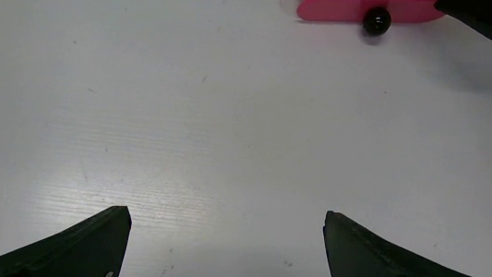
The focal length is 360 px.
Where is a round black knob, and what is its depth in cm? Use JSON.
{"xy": [378, 18], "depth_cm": 39.3}
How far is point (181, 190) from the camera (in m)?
0.365
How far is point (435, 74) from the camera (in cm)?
42.4
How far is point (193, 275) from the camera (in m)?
0.353
